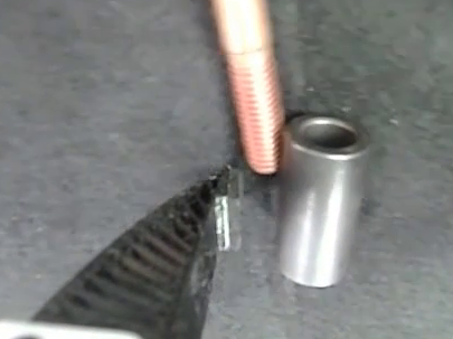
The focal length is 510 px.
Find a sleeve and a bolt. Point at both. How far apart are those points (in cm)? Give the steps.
Sleeve: at (323, 198), depth: about 11.6 cm
Bolt: at (234, 8), depth: about 10.1 cm
Gap in the image plane: about 4.5 cm
Depth gap = 11.6 - 10.1 = 1.5 cm
Distance = sqrt(gap in the image plane^2 + depth gap^2) = sqrt(4.5^2 + 1.5^2) = 4.7 cm
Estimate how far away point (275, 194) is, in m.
0.130
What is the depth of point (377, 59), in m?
0.109
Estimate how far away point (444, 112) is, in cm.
11.3
